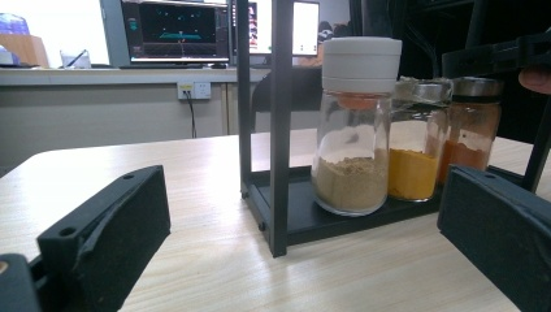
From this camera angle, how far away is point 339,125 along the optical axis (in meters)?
0.243

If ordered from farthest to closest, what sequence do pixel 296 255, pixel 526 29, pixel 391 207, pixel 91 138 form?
1. pixel 91 138
2. pixel 526 29
3. pixel 391 207
4. pixel 296 255

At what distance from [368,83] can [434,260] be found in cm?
15.1

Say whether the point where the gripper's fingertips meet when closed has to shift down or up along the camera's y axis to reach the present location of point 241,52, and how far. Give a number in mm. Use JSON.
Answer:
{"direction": "up", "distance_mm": 101}

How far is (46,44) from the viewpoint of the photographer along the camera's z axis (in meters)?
3.286

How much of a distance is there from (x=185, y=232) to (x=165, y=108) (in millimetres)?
1441

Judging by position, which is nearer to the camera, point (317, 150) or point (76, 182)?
point (317, 150)

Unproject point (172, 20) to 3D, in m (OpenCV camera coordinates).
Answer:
(-0.647, -0.856, 1.757)

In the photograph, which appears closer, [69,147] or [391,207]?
[391,207]

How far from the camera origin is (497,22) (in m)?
1.289

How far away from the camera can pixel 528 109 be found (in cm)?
122.2

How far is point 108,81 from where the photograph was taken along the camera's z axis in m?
1.398

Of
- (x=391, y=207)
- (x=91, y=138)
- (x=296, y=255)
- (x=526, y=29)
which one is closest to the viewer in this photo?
(x=296, y=255)

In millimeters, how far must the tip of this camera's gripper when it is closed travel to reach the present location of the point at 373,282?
136

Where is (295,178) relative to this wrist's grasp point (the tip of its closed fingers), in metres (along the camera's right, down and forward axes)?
(0.015, 0.020, 0.242)

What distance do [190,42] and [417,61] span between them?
141.4 cm

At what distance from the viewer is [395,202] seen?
296 mm

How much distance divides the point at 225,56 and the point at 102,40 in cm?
243.9

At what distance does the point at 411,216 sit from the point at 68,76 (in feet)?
5.218

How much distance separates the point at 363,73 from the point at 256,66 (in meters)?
1.685

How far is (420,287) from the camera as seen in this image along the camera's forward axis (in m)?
0.197

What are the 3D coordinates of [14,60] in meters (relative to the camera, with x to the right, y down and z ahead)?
(-1.389, -0.514, 1.497)

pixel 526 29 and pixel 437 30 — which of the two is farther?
pixel 437 30

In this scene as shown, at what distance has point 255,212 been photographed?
0.285 metres

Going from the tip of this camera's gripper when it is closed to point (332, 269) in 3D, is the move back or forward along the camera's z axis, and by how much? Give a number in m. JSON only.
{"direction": "forward", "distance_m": 0.102}

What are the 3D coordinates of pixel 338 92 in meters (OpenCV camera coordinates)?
(0.053, -0.054, 0.237)

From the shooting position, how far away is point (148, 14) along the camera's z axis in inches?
66.92
